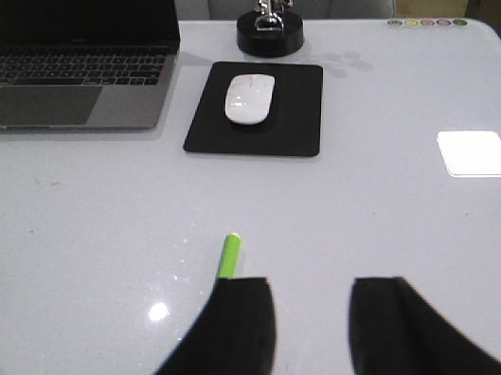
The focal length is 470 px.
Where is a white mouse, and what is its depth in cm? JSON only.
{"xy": [249, 90], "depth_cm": 60.9}
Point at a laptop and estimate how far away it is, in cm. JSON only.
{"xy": [89, 38], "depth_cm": 71.3}
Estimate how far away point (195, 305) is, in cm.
41.4
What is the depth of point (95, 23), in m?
0.70
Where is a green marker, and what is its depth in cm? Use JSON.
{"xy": [232, 241], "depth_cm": 44.5}
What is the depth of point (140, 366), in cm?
37.6
